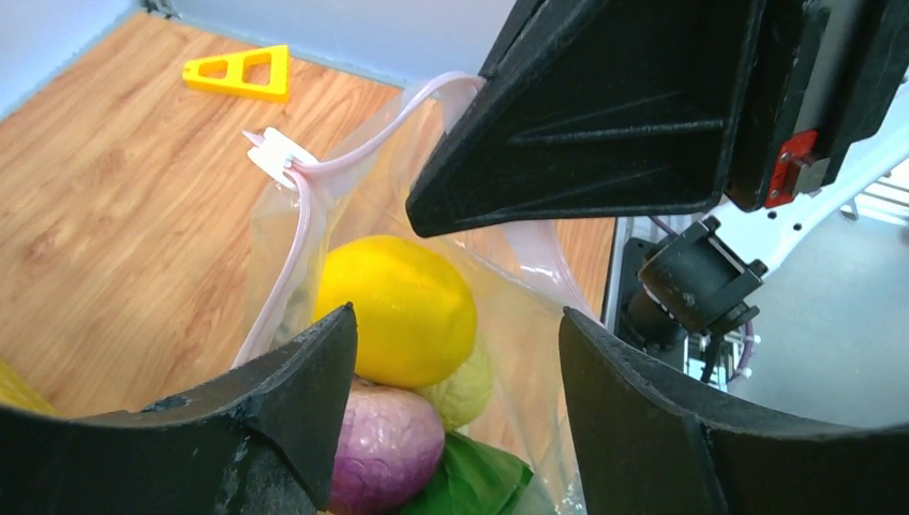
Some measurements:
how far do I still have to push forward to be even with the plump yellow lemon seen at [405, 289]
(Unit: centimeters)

I'd say 1.8 cm.

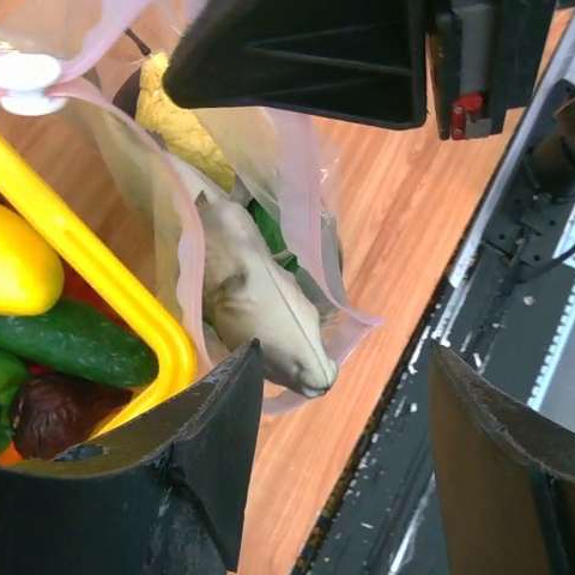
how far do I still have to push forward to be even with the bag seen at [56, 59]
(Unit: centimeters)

I'd say 4.8 cm.

